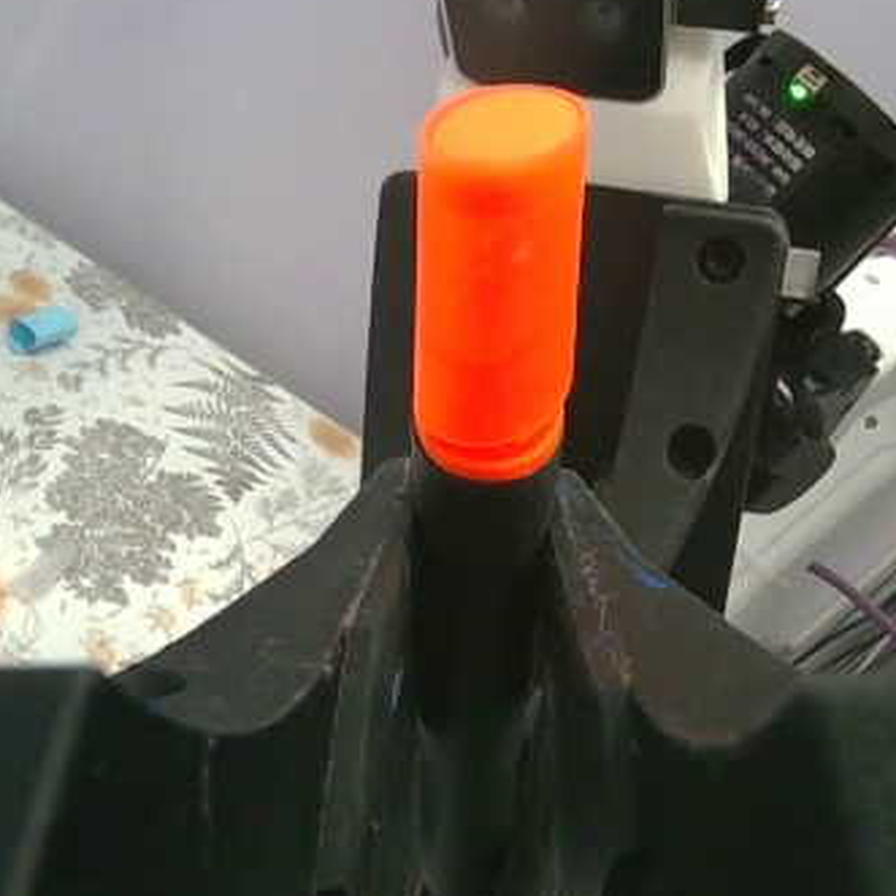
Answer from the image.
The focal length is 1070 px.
| grip width for the bright orange cap | 1.5 cm. |
| real length of the bright orange cap | 3.9 cm. |
